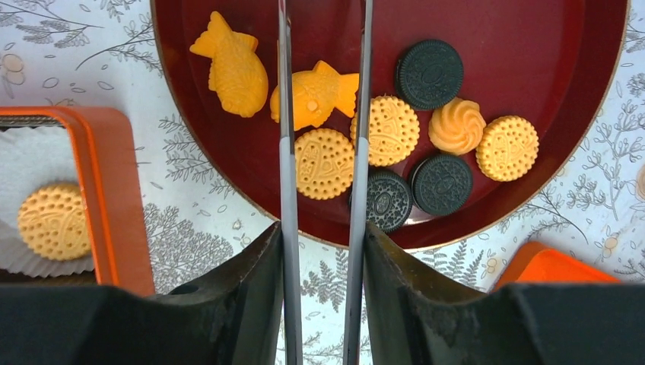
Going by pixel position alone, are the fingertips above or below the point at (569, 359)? Above
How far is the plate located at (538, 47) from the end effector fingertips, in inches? Roughly 8.5 inches
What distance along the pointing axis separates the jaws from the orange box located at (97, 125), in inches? Roughly 2.1 inches
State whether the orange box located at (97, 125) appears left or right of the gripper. Left
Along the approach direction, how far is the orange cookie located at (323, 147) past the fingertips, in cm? Roughly 7.9 centimetres
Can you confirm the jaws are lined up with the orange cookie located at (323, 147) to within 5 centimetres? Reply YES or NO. YES
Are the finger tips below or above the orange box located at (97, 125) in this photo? Below
